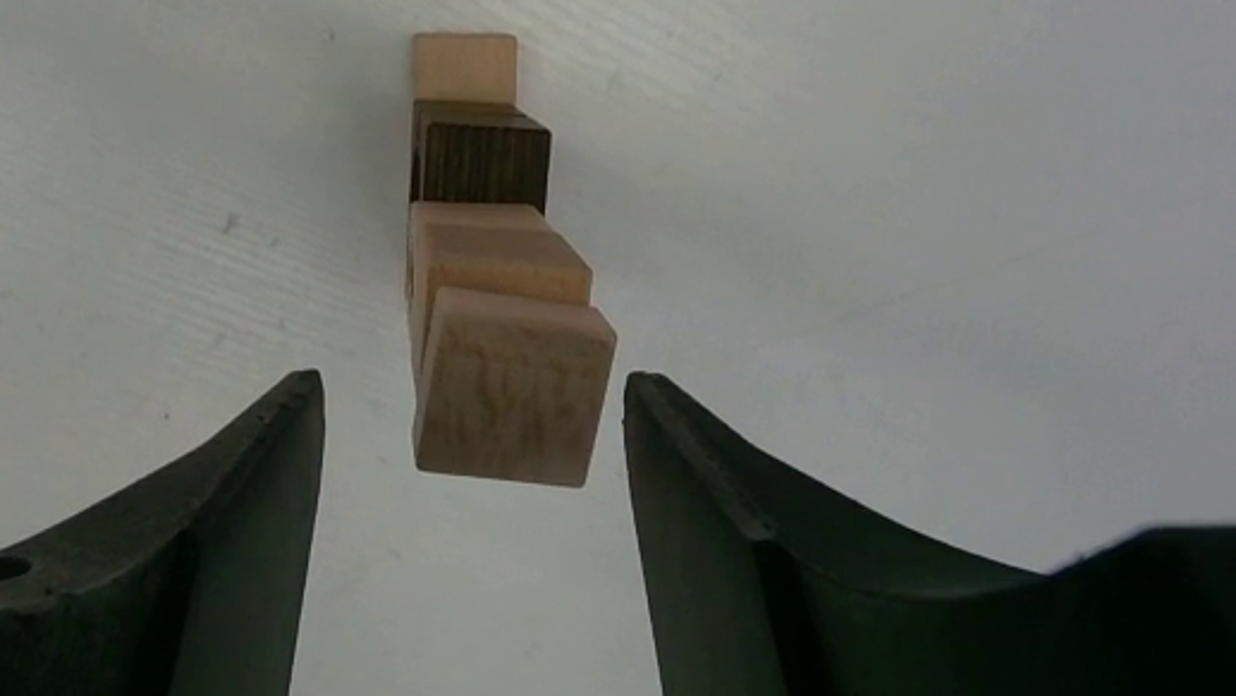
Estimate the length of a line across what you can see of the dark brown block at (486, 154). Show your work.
Real size ≈ 3.1 cm
Endpoints: (415, 148), (548, 160)
Size in the image = sqrt((548 - 415)^2 + (160 - 148)^2) = 134 px
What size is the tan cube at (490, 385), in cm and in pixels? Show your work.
Real size ≈ 3.0 cm
Endpoints: (422, 376), (602, 401)
Size in the image = sqrt((602 - 422)^2 + (401 - 376)^2) = 182 px
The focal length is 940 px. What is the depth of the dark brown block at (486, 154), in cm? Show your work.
Depth = focal length * real size / size in the image = 940 * 3.1 / 134 = 21.7 cm
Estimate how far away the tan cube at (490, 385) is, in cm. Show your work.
Depth = focal length * real size / size in the image = 940 * 3.0 / 182 = 15.5 cm
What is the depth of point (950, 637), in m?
0.048
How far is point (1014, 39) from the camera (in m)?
0.306
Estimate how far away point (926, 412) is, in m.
0.339
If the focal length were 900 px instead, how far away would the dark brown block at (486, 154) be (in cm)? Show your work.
Depth = focal length * real size / size in the image = 900 * 3.1 / 134 = 20.8 cm
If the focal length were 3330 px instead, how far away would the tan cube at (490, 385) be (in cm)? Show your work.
Depth = focal length * real size / size in the image = 3330 * 3.0 / 182 = 54.9 cm
